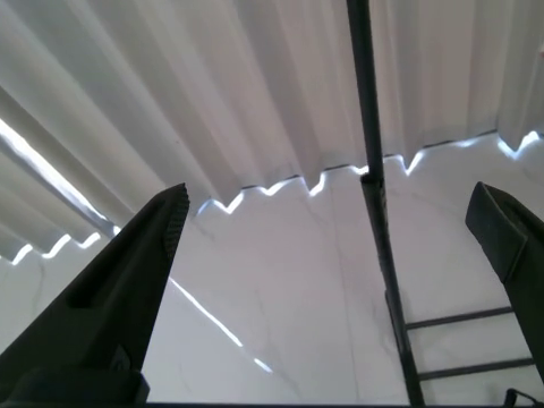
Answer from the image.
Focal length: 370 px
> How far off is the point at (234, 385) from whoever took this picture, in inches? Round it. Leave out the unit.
46
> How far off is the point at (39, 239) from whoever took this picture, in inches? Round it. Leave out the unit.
69
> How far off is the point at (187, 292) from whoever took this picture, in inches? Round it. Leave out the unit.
56
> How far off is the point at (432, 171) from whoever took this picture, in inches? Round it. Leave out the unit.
56
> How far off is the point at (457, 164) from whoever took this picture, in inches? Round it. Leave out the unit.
55
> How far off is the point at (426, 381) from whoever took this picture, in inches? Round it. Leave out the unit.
40
